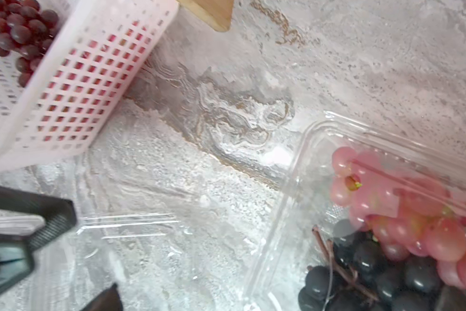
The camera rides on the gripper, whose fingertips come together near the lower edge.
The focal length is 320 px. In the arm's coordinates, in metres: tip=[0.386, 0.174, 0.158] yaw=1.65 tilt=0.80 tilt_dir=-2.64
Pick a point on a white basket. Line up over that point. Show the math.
White basket: pixel (65, 110)
Where the gripper would land: (346, 259)
Offset right in the picture ≈ -0.236 m
Offset up in the picture ≈ 0.105 m
Picture right, in the arm's axes = (cos(yaw), sin(yaw)) = (cos(1.65), sin(1.65)) = (-0.079, 0.997)
Picture up, in the arm's axes = (-sin(yaw), cos(yaw)) = (-0.997, -0.079)
Move = offset right * picture right + offset up * picture up = -0.236 * (-0.079, 0.997) + 0.105 * (-0.997, -0.079) = (-0.086, -0.244) m
New position = tip + move = (0.386, 0.174) + (-0.086, -0.244) = (0.300, -0.070) m
Length of the move = sqrt((-0.086)^2 + (-0.244)^2) = 0.259 m
Already lined up (within 0.02 m)? 0.259 >= 0.02, so no
